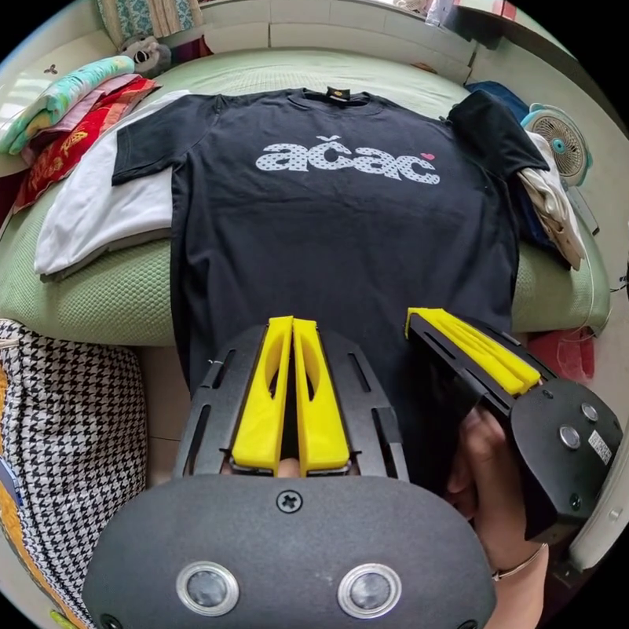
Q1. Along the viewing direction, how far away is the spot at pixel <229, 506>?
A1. 0.039 meters

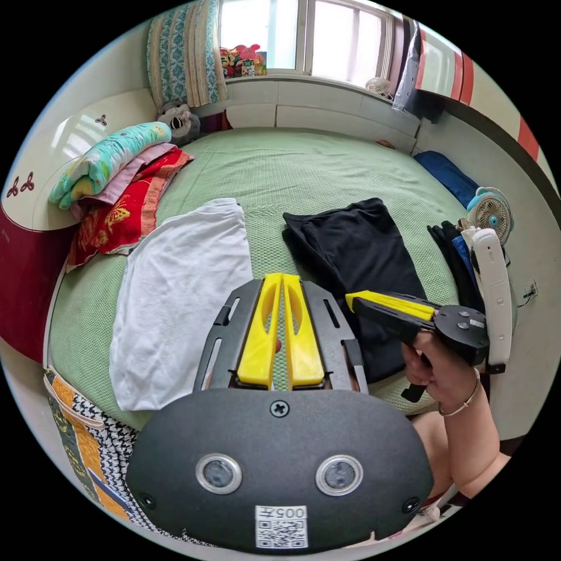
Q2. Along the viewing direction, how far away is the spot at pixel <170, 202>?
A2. 0.458 meters

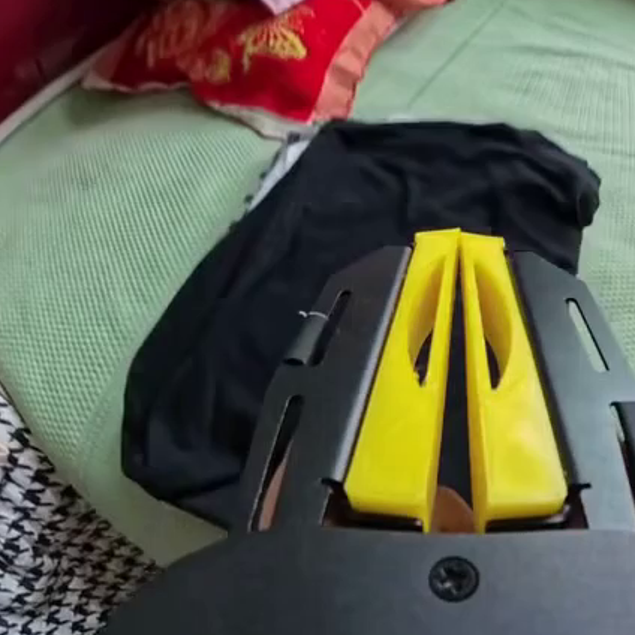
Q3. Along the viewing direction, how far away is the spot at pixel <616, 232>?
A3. 0.375 meters

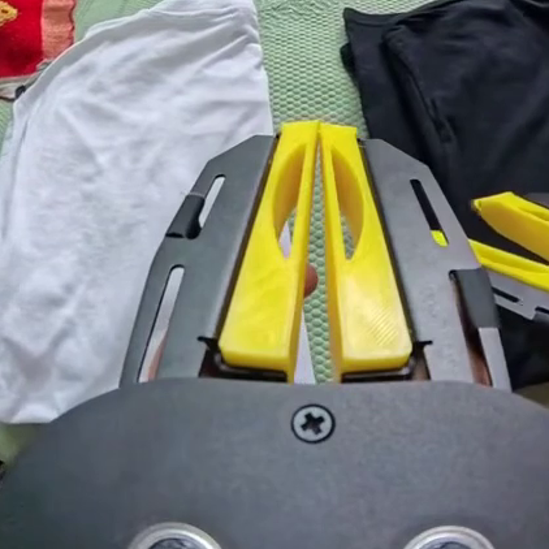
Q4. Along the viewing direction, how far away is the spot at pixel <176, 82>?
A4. 0.294 meters

